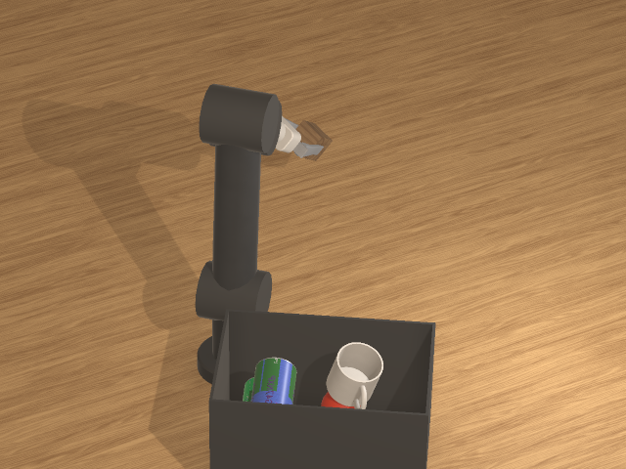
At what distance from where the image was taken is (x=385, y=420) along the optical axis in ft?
14.111

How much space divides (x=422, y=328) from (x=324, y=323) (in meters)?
0.177

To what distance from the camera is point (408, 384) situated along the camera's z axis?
4.578 m

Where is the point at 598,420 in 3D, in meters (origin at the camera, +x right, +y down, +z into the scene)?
(0.528, 0.345, 4.621)

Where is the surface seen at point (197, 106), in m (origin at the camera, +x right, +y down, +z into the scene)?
(-0.254, -0.282, 5.461)

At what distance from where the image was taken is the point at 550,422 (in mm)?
4615

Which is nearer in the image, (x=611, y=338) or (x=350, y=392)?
(x=350, y=392)

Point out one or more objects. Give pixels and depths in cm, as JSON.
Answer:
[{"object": "mug", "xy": [354, 374], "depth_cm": 448.0}]

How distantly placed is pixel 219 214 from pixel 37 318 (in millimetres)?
534

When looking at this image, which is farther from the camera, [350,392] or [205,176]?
[205,176]

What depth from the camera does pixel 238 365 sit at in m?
4.588

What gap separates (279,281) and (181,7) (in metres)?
1.078

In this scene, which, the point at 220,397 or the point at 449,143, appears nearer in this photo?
the point at 220,397

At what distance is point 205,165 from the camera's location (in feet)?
17.309

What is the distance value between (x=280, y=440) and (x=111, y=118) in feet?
4.224

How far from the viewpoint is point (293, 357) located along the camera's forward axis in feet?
14.974

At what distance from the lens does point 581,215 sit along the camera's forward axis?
16.892ft

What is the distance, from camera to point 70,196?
5.176 m
